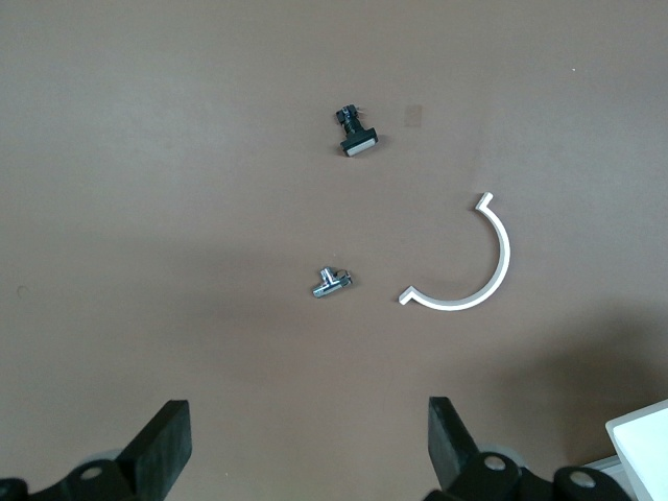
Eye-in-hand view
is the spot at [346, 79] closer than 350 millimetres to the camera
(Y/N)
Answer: N
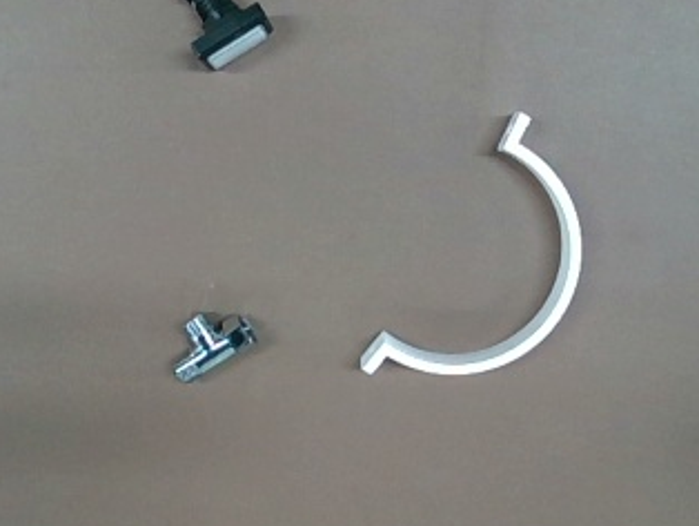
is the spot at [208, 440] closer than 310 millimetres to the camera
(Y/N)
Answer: N
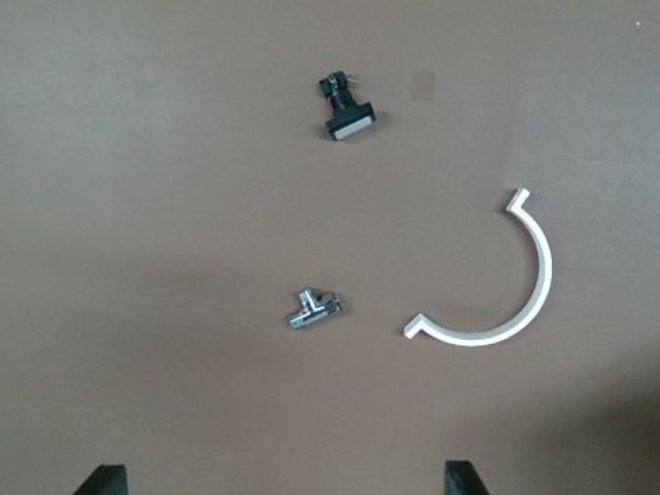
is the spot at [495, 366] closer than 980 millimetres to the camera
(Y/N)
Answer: Y
